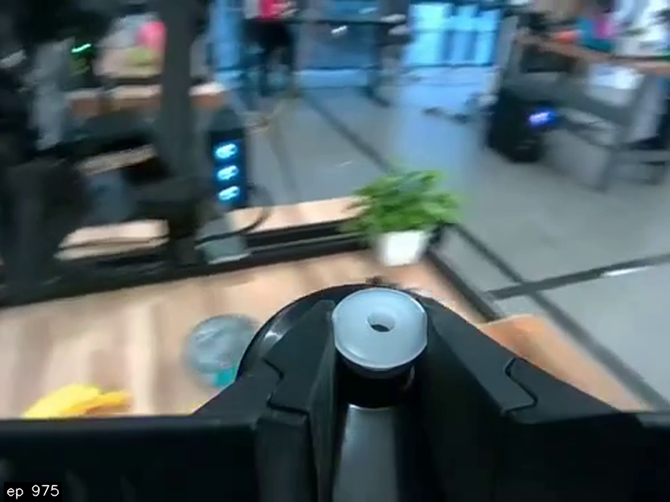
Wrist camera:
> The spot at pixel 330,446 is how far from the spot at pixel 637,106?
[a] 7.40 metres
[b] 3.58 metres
b
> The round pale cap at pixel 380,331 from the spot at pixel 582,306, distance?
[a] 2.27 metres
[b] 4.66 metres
a
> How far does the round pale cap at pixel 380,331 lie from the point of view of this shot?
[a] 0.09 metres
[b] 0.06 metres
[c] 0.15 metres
a
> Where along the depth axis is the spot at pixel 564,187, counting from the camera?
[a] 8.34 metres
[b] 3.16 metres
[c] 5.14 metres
b
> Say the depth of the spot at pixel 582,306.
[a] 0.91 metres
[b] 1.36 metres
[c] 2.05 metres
c
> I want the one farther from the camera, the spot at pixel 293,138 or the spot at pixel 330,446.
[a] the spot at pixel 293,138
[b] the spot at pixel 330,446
a
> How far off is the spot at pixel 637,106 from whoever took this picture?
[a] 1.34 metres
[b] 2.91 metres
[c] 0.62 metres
b
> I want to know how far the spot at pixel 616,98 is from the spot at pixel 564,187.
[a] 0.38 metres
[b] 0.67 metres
b
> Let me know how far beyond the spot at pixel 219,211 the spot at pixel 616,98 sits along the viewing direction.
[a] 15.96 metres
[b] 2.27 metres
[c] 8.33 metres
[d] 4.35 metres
b
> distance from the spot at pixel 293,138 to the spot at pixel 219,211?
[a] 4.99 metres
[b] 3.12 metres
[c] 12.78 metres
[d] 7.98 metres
b
